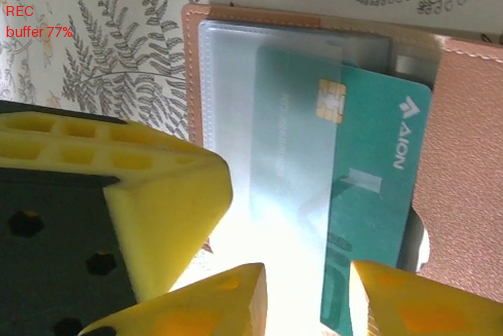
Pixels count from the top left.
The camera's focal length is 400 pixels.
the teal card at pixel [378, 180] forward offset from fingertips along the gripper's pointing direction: 0.020 m.
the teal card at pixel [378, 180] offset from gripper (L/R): 0.019 m right.
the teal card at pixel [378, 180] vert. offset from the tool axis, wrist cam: 0.015 m up.
